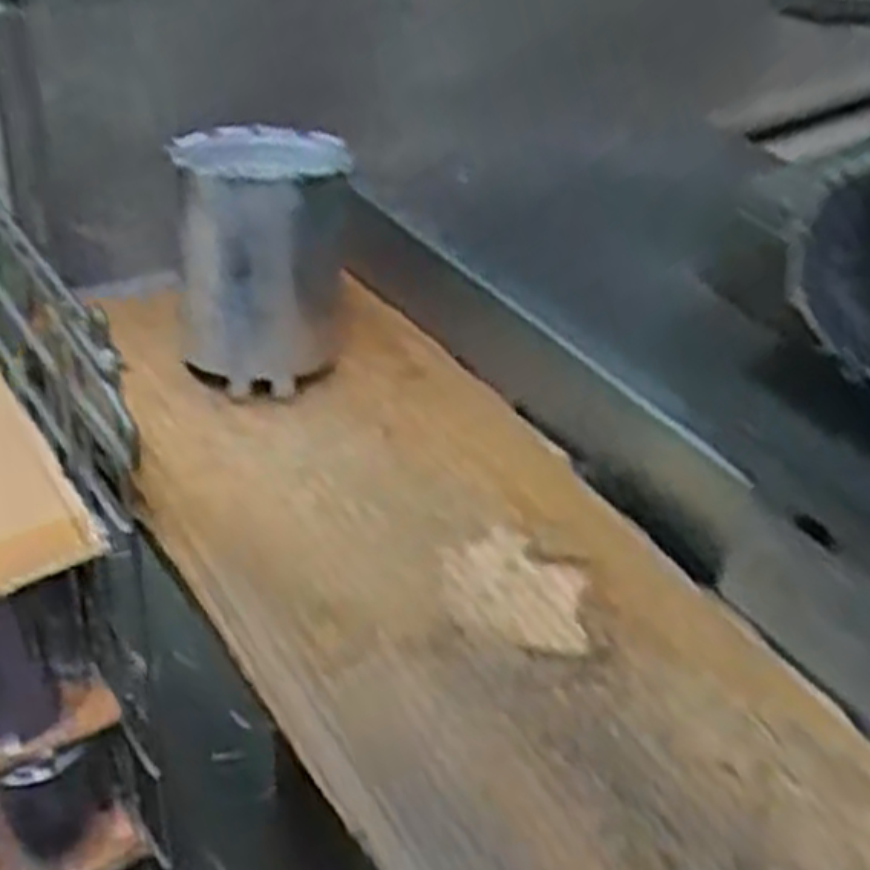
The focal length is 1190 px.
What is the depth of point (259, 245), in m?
0.616
